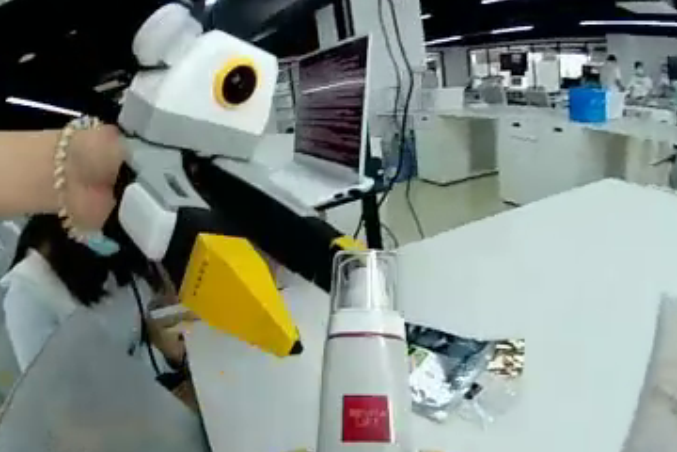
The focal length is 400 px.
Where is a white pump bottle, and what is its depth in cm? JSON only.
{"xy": [365, 424], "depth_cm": 10.2}
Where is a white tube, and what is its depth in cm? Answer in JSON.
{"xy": [668, 411], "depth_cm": 14.1}
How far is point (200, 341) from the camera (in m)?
0.51
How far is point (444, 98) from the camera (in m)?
3.30
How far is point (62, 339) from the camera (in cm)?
25.3
